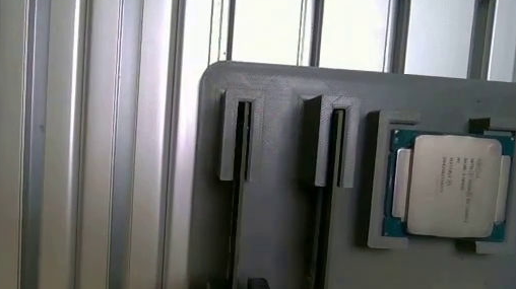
the processor, width
I need it in inches.
2.0
How far from the camera would you say the slotted grey holder is? I need it in inches.
6.9
